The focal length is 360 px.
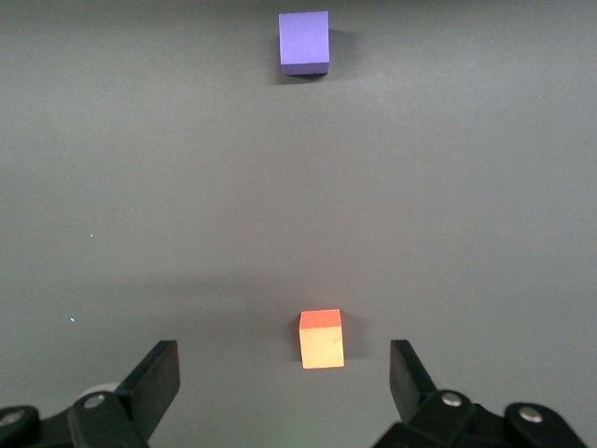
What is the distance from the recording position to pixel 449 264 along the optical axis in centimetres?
54.3

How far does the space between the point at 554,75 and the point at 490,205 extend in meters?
0.195

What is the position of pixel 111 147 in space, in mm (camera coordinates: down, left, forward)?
(-118, 284, 538)

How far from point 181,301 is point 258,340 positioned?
0.453 feet

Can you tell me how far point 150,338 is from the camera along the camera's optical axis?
0.589 m

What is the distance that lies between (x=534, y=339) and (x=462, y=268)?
0.540ft

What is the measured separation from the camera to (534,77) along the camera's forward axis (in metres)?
0.493

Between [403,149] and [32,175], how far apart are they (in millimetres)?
564

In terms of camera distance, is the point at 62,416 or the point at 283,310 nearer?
the point at 62,416

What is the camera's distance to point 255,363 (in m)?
0.587

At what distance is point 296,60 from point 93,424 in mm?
448

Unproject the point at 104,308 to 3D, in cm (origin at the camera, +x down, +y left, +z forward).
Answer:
(13.5, 31.9, 58.4)

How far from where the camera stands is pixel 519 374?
0.568m

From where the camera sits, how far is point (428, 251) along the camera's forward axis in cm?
54.2

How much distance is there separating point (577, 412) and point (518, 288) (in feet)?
0.765

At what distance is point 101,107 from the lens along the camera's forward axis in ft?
1.735

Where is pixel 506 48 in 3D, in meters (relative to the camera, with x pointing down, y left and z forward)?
(-0.243, -0.281, 0.489)

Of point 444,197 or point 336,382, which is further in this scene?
point 336,382

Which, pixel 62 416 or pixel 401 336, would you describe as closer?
pixel 62 416

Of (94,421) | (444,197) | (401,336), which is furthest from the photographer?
(401,336)

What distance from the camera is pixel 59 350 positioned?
0.601 metres

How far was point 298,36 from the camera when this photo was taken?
45.1 centimetres

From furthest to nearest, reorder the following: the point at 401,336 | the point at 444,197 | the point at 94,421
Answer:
the point at 401,336
the point at 444,197
the point at 94,421
